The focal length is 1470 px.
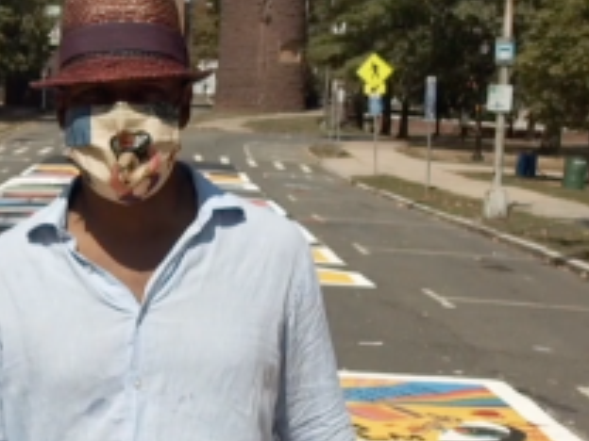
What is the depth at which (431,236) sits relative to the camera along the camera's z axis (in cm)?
2426

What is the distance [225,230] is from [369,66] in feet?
111

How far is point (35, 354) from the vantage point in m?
2.51

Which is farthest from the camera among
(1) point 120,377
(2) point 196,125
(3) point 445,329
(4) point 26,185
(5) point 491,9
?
(2) point 196,125

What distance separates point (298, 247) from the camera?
8.82 feet

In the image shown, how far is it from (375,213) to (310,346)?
85.2 feet

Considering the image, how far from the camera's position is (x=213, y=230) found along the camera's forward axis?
2611 millimetres

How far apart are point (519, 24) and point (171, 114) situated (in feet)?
175

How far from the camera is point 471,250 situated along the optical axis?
22.3m

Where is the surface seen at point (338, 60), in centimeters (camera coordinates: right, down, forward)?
(232, -866, 8086)

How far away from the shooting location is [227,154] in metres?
52.4

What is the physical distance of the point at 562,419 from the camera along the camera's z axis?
962 cm

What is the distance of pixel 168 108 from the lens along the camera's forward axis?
8.75 feet

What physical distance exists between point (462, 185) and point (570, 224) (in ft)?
38.2

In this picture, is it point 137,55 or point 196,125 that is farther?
point 196,125

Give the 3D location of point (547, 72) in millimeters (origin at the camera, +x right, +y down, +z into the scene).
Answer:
(6389, -3769, 38489)

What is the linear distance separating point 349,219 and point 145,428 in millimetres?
24242

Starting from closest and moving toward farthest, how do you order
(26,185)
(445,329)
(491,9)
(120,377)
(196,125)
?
1. (120,377)
2. (445,329)
3. (26,185)
4. (491,9)
5. (196,125)

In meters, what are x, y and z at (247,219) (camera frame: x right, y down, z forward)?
(-0.08, 0.00, 2.66)

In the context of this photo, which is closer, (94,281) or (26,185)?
(94,281)

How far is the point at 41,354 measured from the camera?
2508mm

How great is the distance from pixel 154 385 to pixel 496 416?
728 cm

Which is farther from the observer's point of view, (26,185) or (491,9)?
(491,9)
